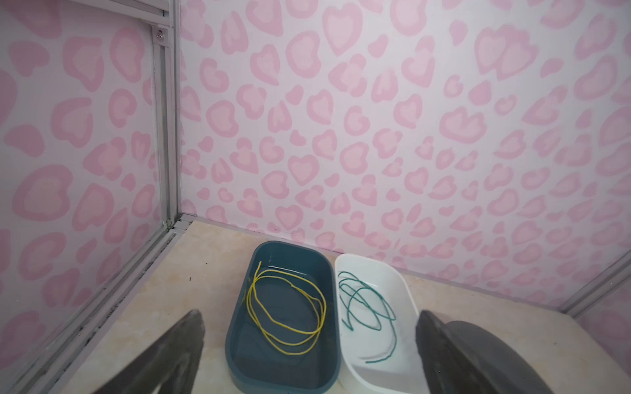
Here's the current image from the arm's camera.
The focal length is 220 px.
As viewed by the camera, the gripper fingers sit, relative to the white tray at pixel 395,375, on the left.
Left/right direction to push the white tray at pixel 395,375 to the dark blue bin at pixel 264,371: left.
